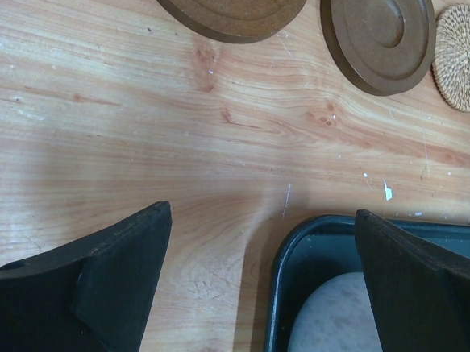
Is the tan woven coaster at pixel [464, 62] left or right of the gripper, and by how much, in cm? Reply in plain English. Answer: The lateral shift required before the jaws line up with the tan woven coaster at pixel [464, 62] is 17.9 cm to the right.
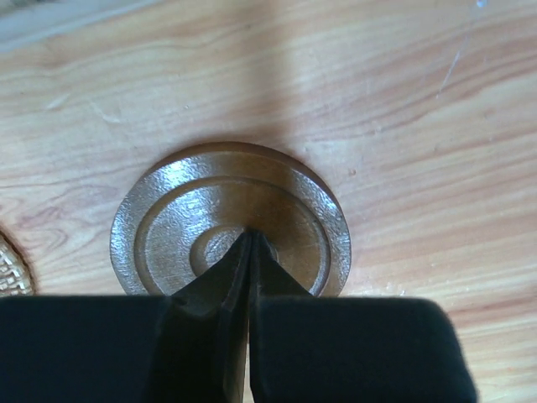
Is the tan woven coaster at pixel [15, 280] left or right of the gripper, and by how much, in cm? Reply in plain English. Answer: The lateral shift required before the jaws line up with the tan woven coaster at pixel [15, 280] is 11.8 cm to the left.
